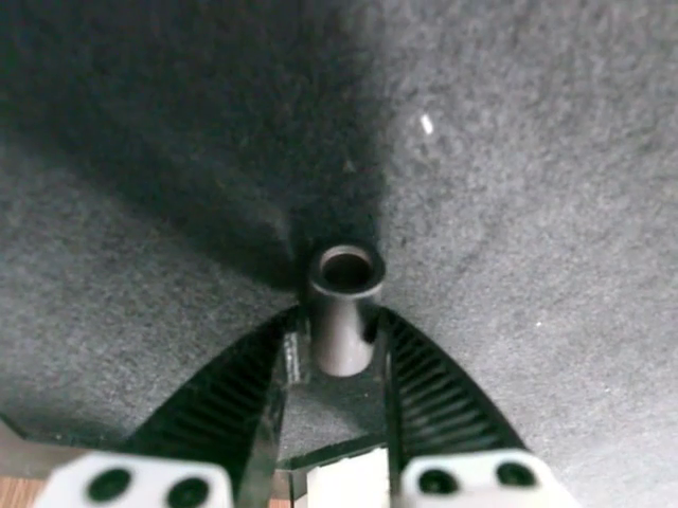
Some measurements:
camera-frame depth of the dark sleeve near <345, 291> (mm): 107
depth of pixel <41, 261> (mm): 111
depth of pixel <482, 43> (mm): 84
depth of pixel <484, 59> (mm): 86
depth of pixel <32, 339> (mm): 132
